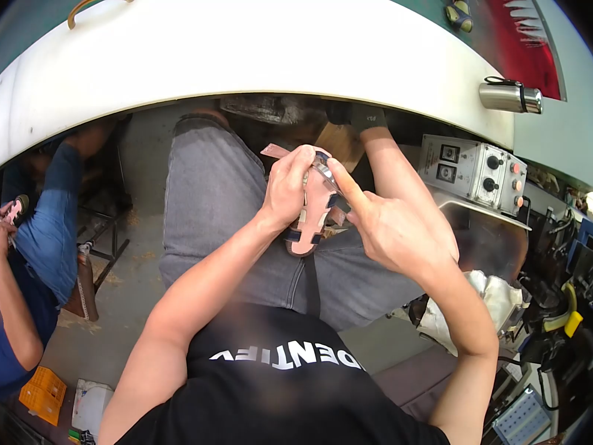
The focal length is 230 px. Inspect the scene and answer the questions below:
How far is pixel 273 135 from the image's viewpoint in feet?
3.123

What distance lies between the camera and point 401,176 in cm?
43.4

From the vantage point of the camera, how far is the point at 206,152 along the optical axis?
0.345 meters

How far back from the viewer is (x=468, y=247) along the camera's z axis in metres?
0.570

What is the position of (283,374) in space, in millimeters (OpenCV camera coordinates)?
(-13, 164, 208)

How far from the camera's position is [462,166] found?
1.883ft

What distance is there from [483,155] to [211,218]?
2.467 ft

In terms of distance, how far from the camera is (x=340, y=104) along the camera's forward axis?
20.48 inches

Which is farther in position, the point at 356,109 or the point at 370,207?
the point at 356,109

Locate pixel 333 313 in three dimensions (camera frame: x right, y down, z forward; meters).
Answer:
(0.071, 0.173, 0.405)

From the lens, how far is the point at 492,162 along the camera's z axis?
1.545 feet

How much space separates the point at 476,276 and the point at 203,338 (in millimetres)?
520

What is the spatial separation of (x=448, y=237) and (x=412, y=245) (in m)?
0.245

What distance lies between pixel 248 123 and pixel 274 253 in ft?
2.504

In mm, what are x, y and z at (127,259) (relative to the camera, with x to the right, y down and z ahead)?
(-973, 209, 1038)

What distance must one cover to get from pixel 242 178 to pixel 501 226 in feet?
2.390

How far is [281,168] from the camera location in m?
0.301

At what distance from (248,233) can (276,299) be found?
0.120 metres

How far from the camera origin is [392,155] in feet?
1.495
